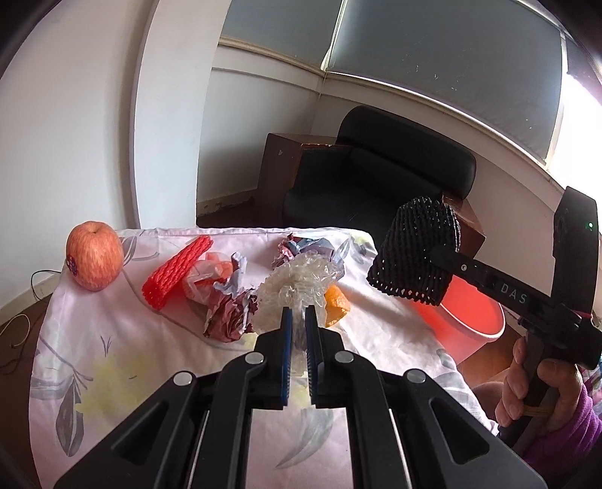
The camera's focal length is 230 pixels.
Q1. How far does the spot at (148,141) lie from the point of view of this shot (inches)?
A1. 23.6 inches

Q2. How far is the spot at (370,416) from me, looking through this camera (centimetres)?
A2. 4.9 centimetres

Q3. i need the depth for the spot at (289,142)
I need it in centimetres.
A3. 82.7 centimetres

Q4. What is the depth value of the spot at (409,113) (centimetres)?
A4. 107.2 centimetres

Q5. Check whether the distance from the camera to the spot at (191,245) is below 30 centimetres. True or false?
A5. True

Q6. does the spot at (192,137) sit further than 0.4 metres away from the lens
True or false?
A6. True

